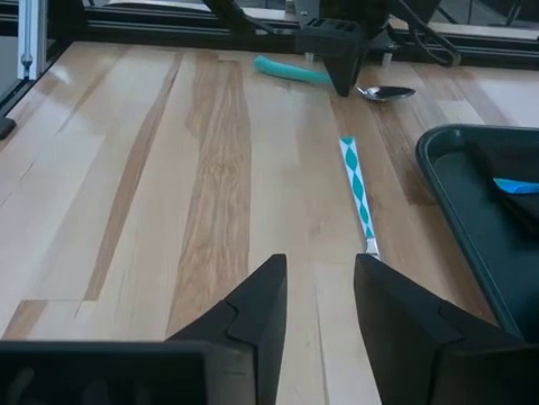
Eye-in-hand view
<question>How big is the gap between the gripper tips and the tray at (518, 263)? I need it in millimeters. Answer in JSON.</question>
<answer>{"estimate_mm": 220}</answer>
